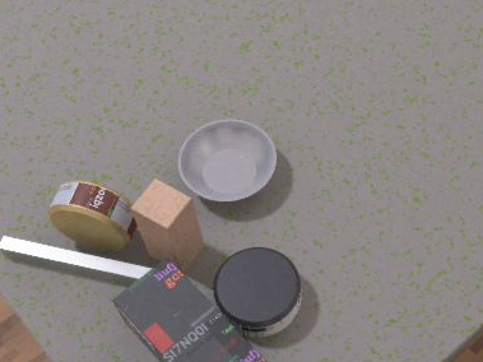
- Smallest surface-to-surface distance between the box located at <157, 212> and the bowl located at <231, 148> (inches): 1.3
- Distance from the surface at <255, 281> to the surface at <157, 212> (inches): 4.5
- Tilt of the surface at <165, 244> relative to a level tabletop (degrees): 90
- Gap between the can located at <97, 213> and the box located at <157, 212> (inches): 0.4
